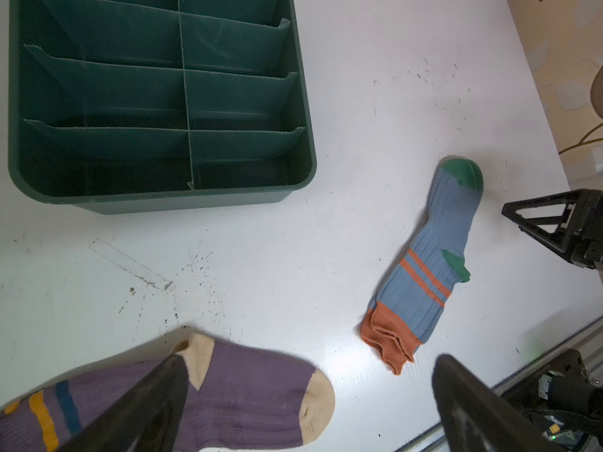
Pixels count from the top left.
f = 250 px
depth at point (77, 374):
24.6 cm.
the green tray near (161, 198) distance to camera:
22.2 cm.
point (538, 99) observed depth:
52.2 cm.
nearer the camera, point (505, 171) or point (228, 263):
Point (228, 263).
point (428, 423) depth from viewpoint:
33.5 cm.
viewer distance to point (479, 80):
47.6 cm.
